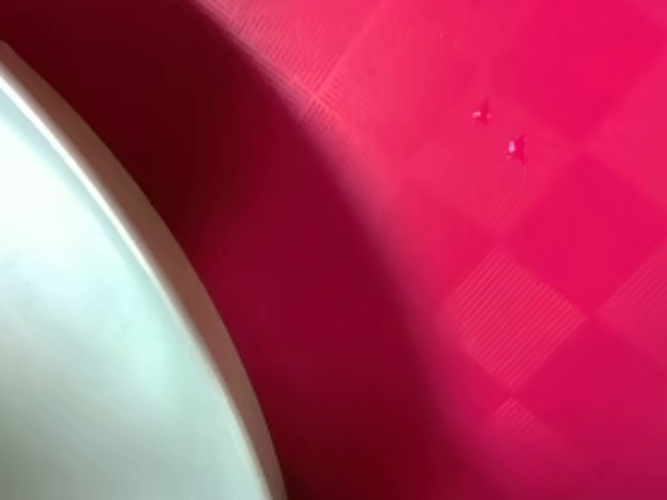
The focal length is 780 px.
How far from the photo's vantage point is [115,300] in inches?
3.67

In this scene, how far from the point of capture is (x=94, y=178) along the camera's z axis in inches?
3.47

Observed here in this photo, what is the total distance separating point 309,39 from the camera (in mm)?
82

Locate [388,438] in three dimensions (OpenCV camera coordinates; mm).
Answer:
(6, 22, 92)

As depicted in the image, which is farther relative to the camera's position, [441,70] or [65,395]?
[65,395]

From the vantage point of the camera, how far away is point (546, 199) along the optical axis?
80mm

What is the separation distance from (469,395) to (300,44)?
0.140 feet

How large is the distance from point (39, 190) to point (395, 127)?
43mm

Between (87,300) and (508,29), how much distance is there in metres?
0.06

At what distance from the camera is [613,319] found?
0.08m

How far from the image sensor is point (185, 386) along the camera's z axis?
93 millimetres

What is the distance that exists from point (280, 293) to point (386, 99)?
0.03 m

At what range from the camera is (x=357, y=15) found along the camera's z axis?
80 millimetres

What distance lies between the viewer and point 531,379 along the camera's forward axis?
3.35 inches

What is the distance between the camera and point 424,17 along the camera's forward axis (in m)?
0.08

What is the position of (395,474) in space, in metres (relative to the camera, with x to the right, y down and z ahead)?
(0.007, 0.027, 0.093)

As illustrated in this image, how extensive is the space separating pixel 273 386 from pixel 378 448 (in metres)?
0.01

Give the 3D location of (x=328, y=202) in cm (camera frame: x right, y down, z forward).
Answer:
(-0.1, -0.5, 8.6)

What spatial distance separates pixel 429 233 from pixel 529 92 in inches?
0.69
